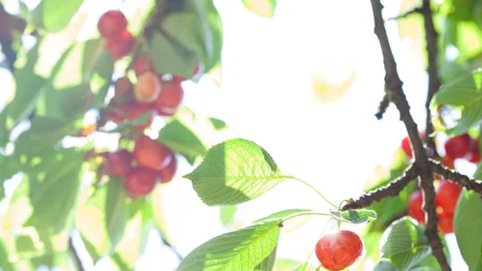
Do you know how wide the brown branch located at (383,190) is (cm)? 0.5
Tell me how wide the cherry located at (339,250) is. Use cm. 2.1
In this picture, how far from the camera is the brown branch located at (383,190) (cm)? 50.2
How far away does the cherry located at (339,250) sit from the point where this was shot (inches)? 17.9
